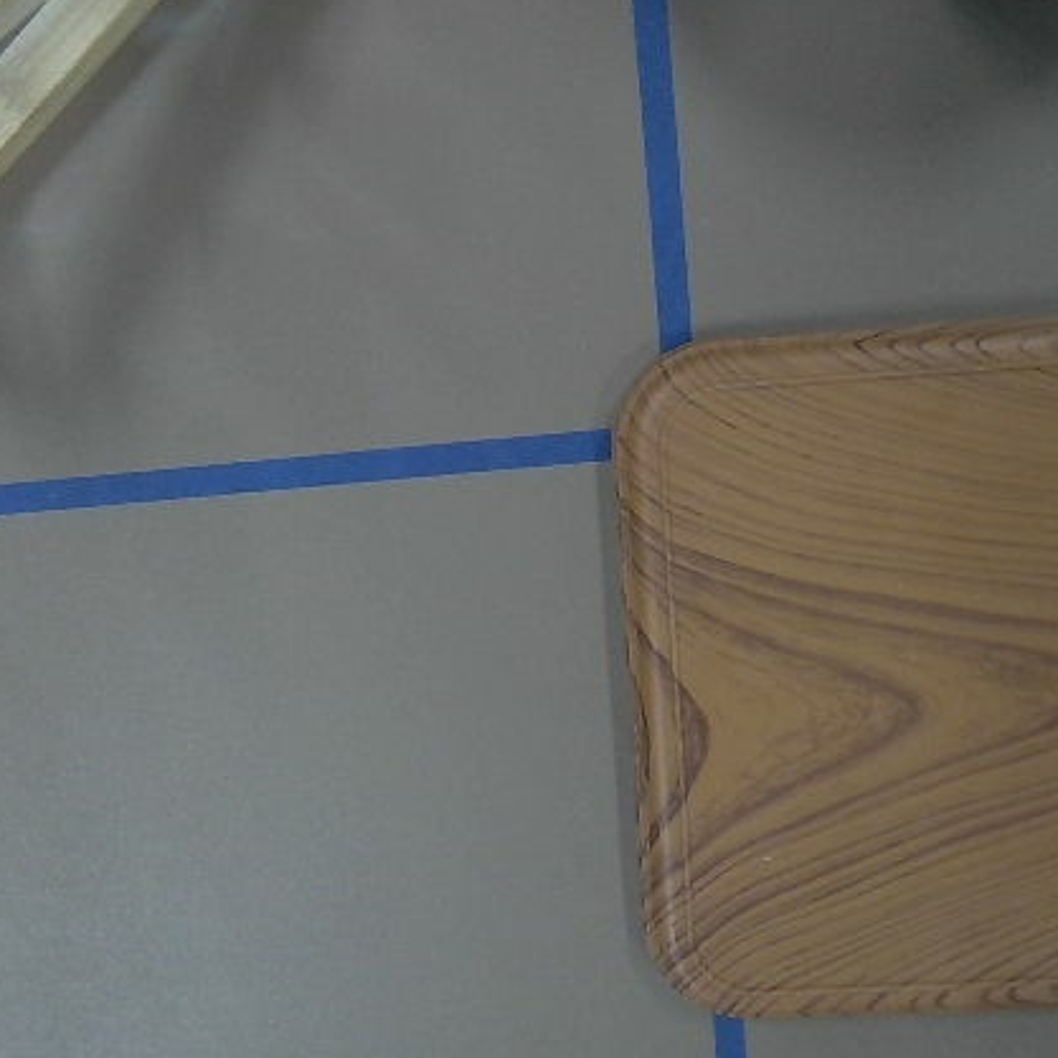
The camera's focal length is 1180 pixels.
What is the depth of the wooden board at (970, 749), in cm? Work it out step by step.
Physical span ≈ 21.5 cm
Endpoints: (947, 327), (984, 1006)
Apparent span = √((984 - 947)² + (1006 - 327)²) = 680 px
Depth = focal length · physical span / apparent span = 1180 · 21.5 / 680 = 37.3 cm
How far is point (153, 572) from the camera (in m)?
0.390
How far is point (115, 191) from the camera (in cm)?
37.6
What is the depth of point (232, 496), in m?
0.385
